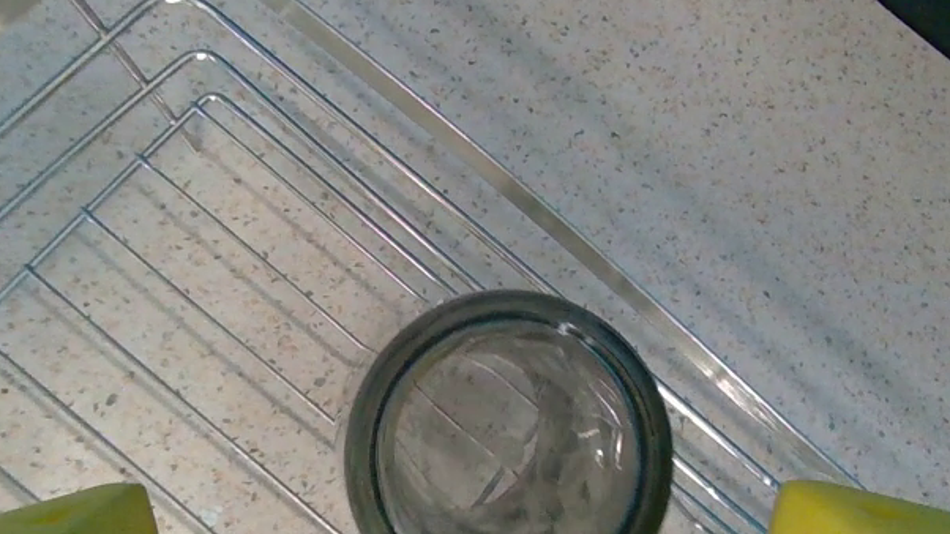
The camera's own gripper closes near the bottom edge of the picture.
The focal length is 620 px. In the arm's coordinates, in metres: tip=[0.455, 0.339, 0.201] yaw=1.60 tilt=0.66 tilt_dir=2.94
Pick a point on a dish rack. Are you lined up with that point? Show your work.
Dish rack: at (209, 206)
Spot straight below the gripper: (445, 498)
Error right in the picture ≈ -0.080 m
Error up in the picture ≈ 0.102 m
Picture right, in the arm's axes = (cos(yaw), sin(yaw)) = (cos(1.60), sin(1.60)) = (-0.029, 1.000)
Picture up, in the arm's axes = (-sin(yaw), cos(yaw)) = (-1.000, -0.029)
Move = error right · picture right + error up · picture up = -0.080 · (-0.029, 1.000) + 0.102 · (-1.000, -0.029) = (-0.100, -0.083) m
Target = tip + move = (0.455, 0.339) + (-0.100, -0.083) = (0.355, 0.256) m
Distance to move = √((-0.100)² + (-0.083)²) = 0.130 m
Lined up (within 0.02 m)? 0.130 ≥ 0.02, so no
